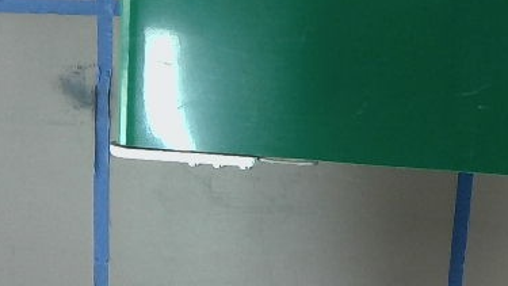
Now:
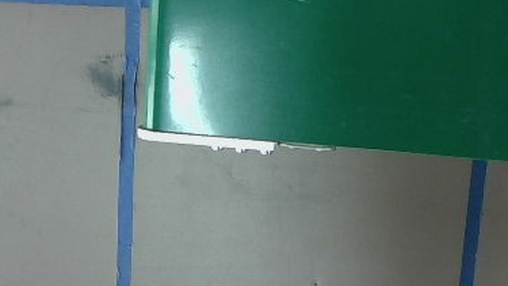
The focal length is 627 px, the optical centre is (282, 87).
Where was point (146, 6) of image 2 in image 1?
[118, 14]
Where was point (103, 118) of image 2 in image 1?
[76, 131]
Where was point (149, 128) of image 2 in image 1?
[123, 144]
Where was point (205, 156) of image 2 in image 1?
[183, 169]
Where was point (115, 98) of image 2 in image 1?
[88, 110]
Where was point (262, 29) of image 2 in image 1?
[238, 40]
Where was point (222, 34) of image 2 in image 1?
[197, 46]
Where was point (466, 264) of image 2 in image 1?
[453, 275]
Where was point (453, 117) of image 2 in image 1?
[438, 129]
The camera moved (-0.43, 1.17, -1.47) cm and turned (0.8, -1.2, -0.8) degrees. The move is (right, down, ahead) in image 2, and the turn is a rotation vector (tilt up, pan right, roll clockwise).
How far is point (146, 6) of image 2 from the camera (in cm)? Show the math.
Same point in image 1: (118, 14)
Lens distortion: small
Without the rotation = (118, 14) rotated by (-0.8, 1.2, 0.8) degrees = (133, 21)
Parallax in y = 21 - 6 = 15 px
Pixels from centre = 21 - 87 = -66 px
Depth = (focal length * move down - pixels from centre * move ahead) / parallax = (627 * 1.17 - (-66) * (-1.47)) / 15 = (733.59 - 97.02) / 15 = 636.57 / 15 = 42.4 cm
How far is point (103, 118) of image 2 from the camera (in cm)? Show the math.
Same point in image 1: (76, 131)
Lens distortion: small
Without the rotation = (76, 131) rotated by (-0.8, 1.2, 0.8) degrees = (90, 137)
Parallax in y = 137 - 118 = 19 px
Pixels from centre = 137 - 87 = 50 px
Depth = (focal length * move down - pixels from centre * move ahead) / parallax = (627 * 1.17 - 50 * (-1.47)) / 19 = (733.59 - (-73.5)) / 19 = 807.09 / 19 = 42.5 cm
